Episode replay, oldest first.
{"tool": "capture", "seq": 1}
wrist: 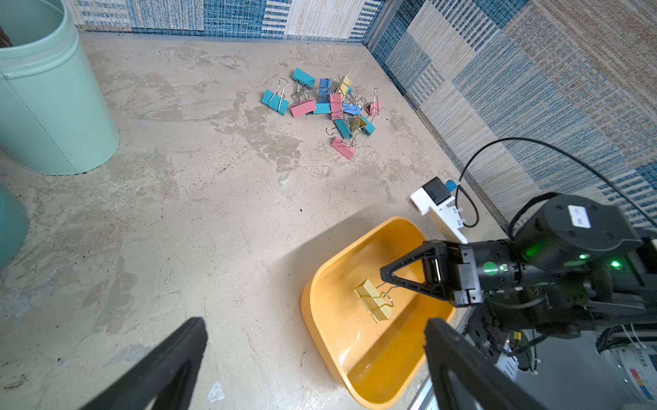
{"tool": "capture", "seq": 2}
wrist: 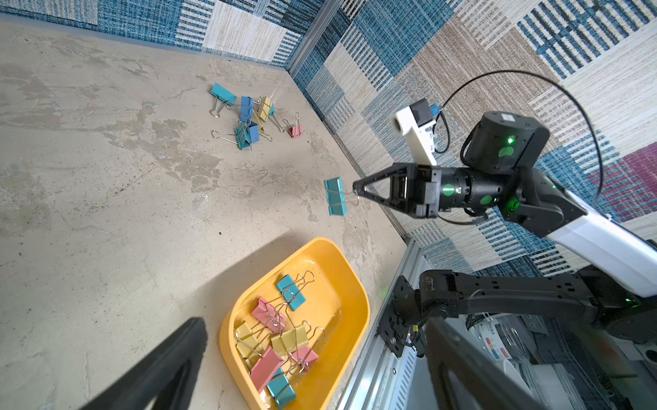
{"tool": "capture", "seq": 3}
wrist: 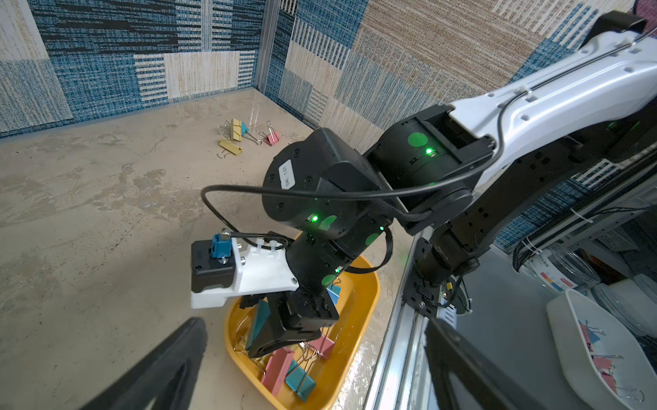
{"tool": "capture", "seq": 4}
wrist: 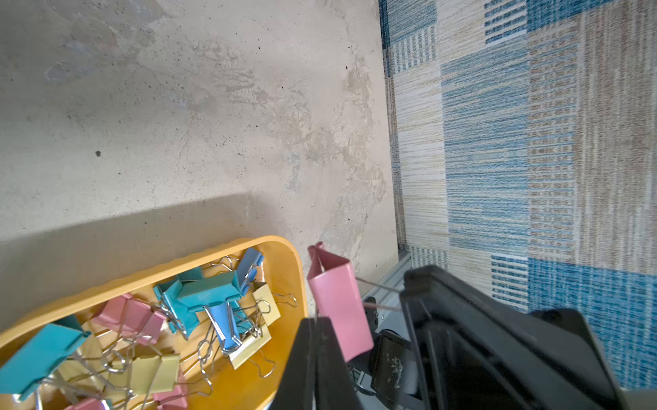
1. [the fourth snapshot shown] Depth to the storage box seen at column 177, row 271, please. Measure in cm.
It's roughly 17.9 cm from the lens.
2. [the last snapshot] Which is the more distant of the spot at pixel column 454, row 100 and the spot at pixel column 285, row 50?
Farther: the spot at pixel column 454, row 100
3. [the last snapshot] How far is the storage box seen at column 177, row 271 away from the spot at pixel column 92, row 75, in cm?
~17.0 cm
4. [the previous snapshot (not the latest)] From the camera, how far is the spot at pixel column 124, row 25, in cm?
Looks like 46.9 cm.
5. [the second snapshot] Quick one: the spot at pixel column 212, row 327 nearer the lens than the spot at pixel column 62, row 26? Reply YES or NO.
YES
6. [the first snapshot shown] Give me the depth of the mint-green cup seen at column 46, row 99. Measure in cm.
I'd estimate 20.6 cm.
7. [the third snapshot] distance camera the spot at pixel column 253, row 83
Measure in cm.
Its depth is about 88.7 cm.
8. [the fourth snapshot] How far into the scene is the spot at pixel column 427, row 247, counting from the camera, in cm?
59.6 cm, roughly.
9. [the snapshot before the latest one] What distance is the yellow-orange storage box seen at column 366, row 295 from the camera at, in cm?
39.8 cm or so.
